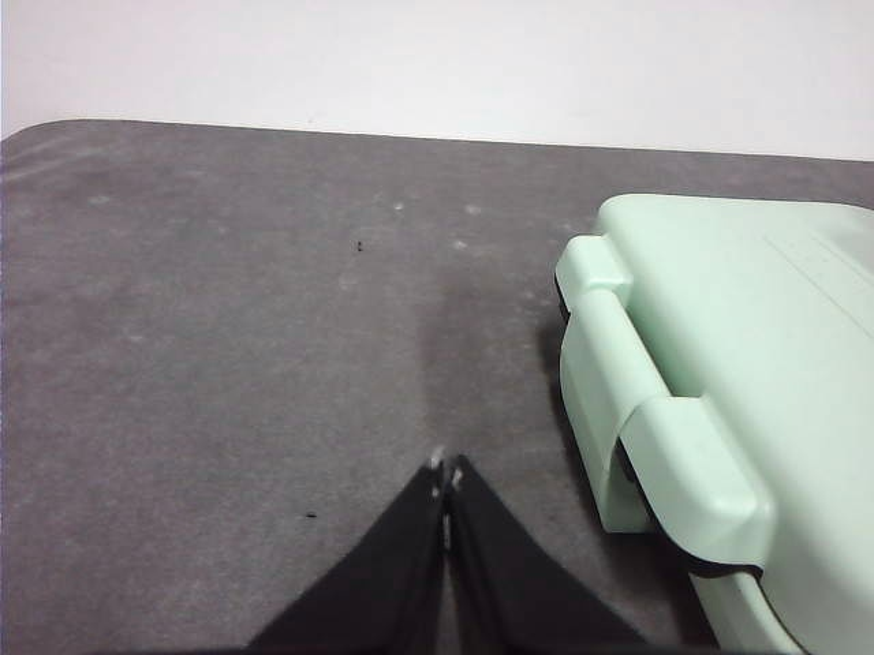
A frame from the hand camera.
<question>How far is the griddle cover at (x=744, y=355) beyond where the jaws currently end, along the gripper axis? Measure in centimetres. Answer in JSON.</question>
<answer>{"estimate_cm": 9.4}</answer>
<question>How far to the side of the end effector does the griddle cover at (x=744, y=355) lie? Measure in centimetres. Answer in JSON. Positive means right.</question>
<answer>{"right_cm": 10.2}</answer>
